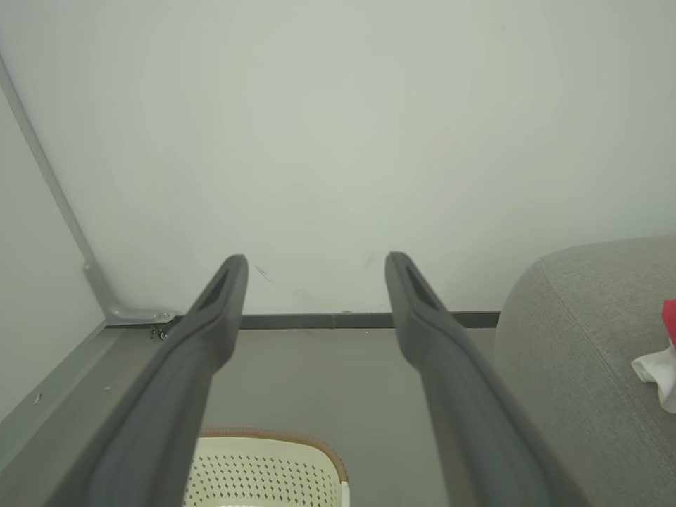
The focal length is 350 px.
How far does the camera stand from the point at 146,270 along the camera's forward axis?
92.7 centimetres

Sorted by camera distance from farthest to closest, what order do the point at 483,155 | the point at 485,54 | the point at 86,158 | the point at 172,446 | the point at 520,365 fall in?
1. the point at 86,158
2. the point at 483,155
3. the point at 485,54
4. the point at 520,365
5. the point at 172,446

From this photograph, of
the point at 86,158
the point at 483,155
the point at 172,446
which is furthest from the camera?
the point at 86,158

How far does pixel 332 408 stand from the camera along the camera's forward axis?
727mm

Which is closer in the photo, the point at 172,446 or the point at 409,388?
the point at 172,446

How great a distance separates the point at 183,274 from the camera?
919 millimetres

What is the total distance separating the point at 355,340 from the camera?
0.90 meters

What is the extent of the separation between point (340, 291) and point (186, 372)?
0.82 meters

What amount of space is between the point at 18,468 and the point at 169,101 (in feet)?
2.80

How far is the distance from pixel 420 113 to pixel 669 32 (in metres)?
0.38

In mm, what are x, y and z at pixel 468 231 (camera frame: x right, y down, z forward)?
(272, -47, 773)

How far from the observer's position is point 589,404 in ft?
1.10

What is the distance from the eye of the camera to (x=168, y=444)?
59 mm

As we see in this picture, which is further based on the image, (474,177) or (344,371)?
(344,371)

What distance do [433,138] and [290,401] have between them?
0.61m

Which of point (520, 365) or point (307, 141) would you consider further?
point (307, 141)

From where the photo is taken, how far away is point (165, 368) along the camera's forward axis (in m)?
0.07

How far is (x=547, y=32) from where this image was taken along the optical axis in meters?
0.58

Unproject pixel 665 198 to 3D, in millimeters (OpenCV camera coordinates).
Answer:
(604, -102, 694)

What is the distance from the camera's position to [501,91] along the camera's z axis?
63.3 cm

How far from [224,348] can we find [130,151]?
856mm

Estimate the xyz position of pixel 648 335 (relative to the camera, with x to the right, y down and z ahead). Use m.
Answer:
(0.274, 0.073, 0.333)

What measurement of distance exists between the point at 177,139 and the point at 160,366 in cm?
79.0
